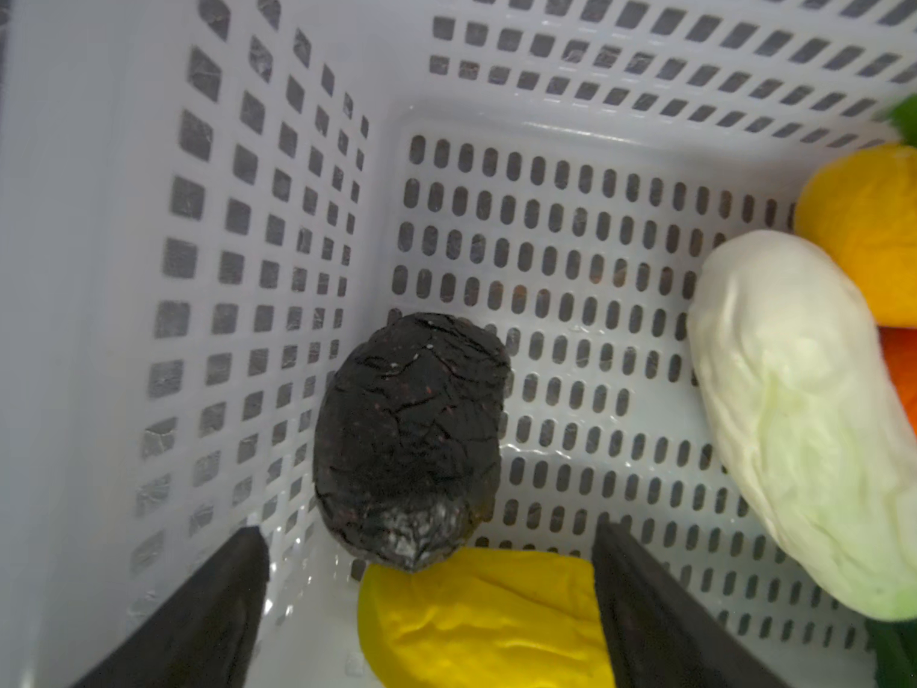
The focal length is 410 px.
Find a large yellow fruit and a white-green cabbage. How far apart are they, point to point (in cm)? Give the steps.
Large yellow fruit: at (893, 207), depth ≈ 10.7 cm
White-green cabbage: at (818, 448), depth ≈ 11.9 cm
Difference in the image plane ≈ 6.4 cm
Depth difference = 11.9 − 10.7 = 1.2 cm
Straight-line distance = √(difference in the image plane² + depth difference²) = √(6.4² + 1.2²) = 6.5 cm
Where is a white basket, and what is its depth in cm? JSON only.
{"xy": [384, 139], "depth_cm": 15.6}
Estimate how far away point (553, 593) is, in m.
0.13
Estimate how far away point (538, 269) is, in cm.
16.0
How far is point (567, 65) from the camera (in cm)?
13.0
